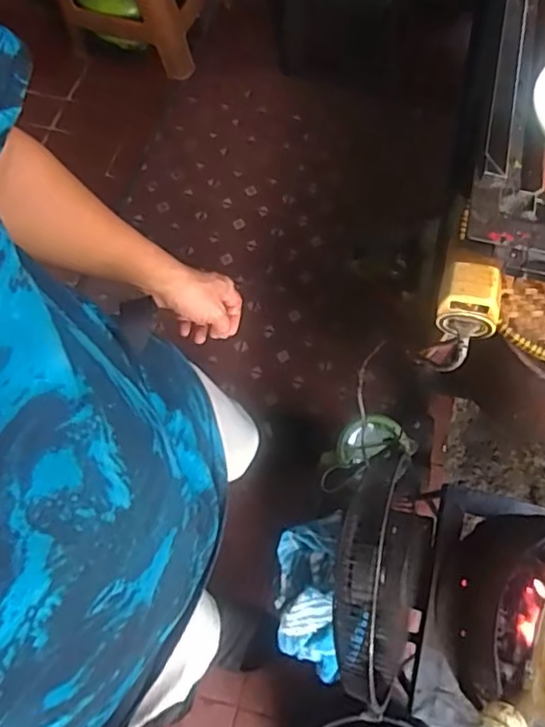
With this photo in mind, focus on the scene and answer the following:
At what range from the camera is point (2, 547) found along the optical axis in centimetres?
26.4

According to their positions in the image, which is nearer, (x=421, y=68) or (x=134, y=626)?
(x=134, y=626)

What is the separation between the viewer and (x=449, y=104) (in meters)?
1.60

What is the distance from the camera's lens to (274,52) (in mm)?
1623

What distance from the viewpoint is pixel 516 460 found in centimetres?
128.9

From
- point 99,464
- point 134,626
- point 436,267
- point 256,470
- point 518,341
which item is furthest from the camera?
point 256,470

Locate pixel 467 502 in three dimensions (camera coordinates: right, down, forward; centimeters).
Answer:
(30.6, 20.9, 93.6)

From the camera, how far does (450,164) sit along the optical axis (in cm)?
161.9

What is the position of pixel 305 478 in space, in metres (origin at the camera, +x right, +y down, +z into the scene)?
(0.077, 0.229, 1.296)

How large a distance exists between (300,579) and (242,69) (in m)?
1.36

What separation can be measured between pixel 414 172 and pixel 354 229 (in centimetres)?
36.3

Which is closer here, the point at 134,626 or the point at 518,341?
the point at 134,626

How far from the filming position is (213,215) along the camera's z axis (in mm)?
1513

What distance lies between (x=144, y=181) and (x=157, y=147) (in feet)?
0.36

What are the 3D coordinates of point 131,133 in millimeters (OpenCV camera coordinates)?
(-376, -629, 1607)

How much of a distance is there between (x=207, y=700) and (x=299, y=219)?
100.7cm

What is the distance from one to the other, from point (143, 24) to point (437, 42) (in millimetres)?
801

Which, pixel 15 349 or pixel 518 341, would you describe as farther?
pixel 518 341

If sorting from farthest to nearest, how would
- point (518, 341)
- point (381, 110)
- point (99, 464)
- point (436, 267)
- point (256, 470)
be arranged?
1. point (381, 110)
2. point (256, 470)
3. point (436, 267)
4. point (518, 341)
5. point (99, 464)

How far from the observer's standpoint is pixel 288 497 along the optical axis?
1.30 meters

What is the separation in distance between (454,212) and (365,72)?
57.1 centimetres

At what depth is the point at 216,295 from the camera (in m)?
0.68

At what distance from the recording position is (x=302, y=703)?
1206mm
